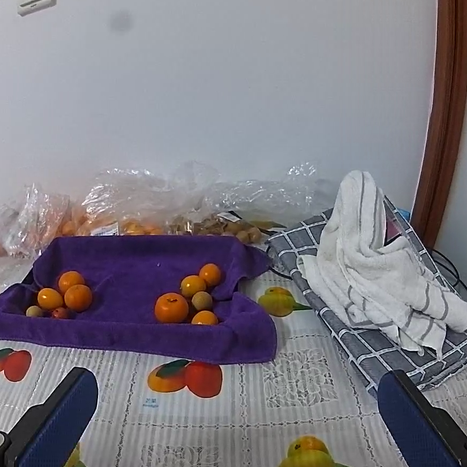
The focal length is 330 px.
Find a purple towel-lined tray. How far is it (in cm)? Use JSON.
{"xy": [125, 270], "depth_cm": 50.7}
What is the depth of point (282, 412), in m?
0.319
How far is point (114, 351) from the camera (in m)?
0.378
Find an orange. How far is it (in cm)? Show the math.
Position in the image: (170, 309)
Edge pixels: (154, 307), (188, 307)
Span in the image = 188 - 154 = 34 px
True span ~ 4.3 cm
Depth = focal length * true span / span in the image = 330 * 4.3 / 34 = 41.7 cm
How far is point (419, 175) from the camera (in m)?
0.612
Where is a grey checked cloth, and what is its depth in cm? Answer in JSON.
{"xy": [372, 352], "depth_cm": 34.8}
